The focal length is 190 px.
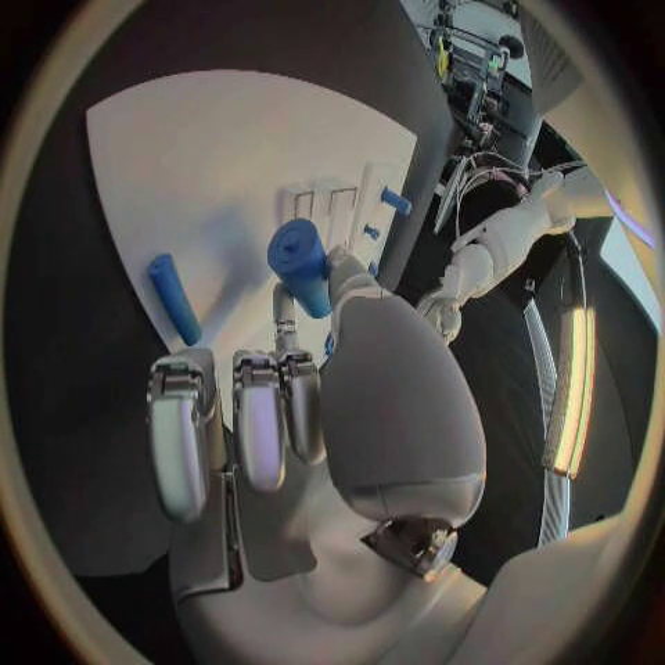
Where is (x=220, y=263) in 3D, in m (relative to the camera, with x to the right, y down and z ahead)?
(-0.074, -0.037, 0.114)

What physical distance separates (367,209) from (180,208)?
219 millimetres

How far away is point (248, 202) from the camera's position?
0.11 m

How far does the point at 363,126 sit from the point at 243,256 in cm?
15.7

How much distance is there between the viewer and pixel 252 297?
0.15m

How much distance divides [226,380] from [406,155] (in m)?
0.36

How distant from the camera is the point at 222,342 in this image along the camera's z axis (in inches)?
5.86

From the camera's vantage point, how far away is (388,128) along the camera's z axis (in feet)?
0.56

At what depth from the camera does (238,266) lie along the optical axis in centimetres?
12.7

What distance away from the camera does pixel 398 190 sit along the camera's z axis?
0.28 metres

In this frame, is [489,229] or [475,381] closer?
[489,229]

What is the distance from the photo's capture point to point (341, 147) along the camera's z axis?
14.0 cm

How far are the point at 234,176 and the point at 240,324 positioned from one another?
0.10 meters

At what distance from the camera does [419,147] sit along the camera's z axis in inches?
10.46

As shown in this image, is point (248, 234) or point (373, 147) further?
point (373, 147)

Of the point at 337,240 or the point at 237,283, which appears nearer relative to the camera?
the point at 237,283

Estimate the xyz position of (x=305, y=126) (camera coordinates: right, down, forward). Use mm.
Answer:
(-17, -119, 104)

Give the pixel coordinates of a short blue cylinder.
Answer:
[299,268]
